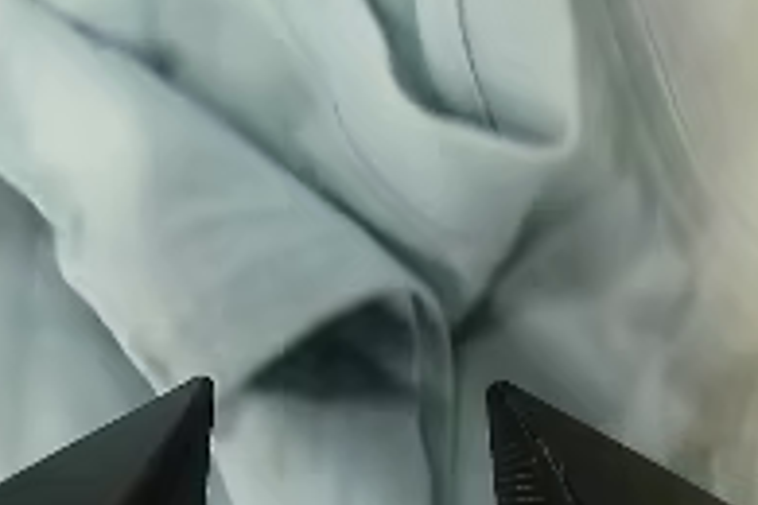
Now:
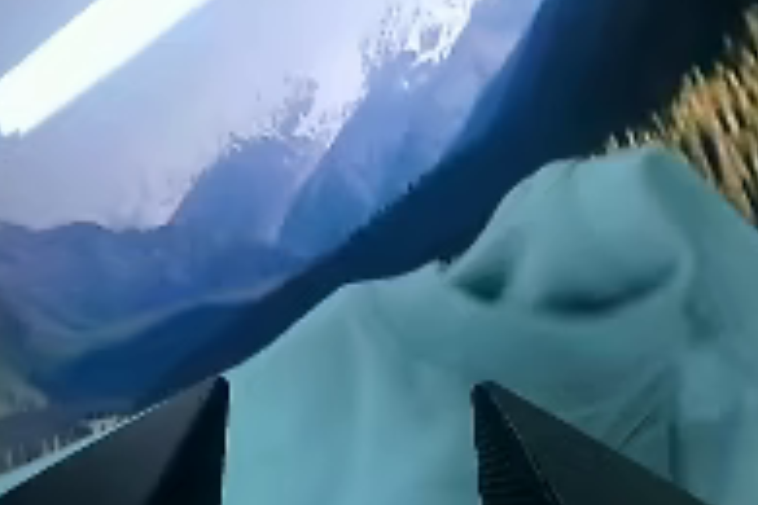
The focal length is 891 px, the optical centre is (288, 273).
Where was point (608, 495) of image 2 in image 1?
on the gripper
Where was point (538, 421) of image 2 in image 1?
on the gripper
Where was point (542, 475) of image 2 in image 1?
on the gripper
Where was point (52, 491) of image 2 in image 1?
on the gripper
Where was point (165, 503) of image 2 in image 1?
on the gripper
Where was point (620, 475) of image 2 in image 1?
on the gripper
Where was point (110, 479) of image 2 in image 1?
on the gripper
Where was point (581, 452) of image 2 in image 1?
on the gripper
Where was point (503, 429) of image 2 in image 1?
on the gripper
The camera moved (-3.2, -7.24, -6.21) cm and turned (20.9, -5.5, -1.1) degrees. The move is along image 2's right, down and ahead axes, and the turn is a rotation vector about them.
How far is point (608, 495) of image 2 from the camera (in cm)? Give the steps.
Match in image 1: it moves with the camera, so can't triangulate
Depth ~ 11.5 cm
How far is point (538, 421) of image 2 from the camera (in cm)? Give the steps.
Match in image 1: it moves with the camera, so can't triangulate
Depth ~ 14.4 cm
